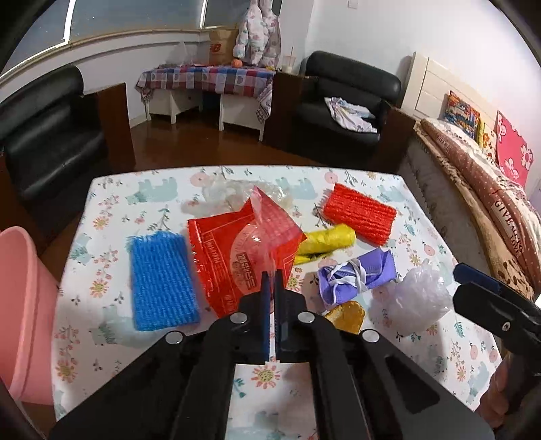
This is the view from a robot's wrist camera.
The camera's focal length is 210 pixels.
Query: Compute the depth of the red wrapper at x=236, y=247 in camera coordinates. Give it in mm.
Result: 140 millimetres
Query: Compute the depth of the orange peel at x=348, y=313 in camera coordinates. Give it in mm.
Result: 137 millimetres
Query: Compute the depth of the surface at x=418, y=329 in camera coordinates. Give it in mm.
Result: 132 millimetres
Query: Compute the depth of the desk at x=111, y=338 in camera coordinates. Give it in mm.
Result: 108 millimetres
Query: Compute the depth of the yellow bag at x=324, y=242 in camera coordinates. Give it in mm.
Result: 190 millimetres
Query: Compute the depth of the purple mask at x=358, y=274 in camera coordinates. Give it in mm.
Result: 166 millimetres
